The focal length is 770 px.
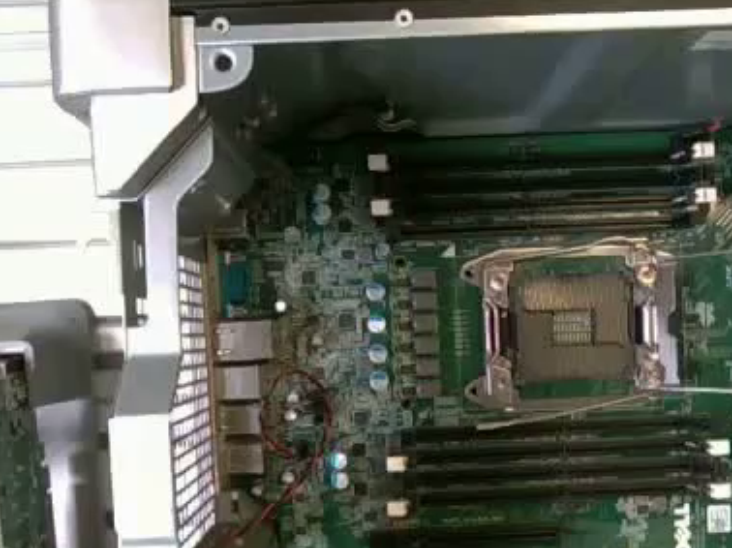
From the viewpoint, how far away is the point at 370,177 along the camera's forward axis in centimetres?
36.0

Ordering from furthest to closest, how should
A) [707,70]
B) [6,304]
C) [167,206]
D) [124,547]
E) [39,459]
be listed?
1. [6,304]
2. [39,459]
3. [707,70]
4. [167,206]
5. [124,547]

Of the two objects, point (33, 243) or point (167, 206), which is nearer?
point (167, 206)

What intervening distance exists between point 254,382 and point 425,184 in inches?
4.72

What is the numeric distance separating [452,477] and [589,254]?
0.402ft

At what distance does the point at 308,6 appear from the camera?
21.6 cm

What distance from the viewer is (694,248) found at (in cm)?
35.7

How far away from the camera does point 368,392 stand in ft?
1.165

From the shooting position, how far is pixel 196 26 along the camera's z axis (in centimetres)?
21.7

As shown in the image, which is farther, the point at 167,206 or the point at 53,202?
the point at 53,202

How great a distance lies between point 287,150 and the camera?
0.365 meters

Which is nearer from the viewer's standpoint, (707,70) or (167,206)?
(167,206)

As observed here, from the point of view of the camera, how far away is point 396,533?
34.5 centimetres

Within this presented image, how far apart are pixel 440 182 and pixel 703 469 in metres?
0.181

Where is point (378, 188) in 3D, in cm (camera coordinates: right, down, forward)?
(0.6, -3.8, 35.1)

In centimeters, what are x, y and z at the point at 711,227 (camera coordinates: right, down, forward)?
(16.3, -2.2, 35.8)

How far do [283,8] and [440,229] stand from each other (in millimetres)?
161

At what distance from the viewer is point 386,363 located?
35.6 centimetres

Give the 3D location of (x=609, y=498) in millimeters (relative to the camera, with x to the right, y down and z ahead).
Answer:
(115, 106, 349)

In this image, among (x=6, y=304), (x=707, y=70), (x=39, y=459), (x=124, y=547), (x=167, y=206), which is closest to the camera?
(x=124, y=547)

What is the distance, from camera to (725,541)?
34.5cm

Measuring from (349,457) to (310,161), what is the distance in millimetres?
140

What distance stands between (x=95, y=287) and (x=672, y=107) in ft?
0.914
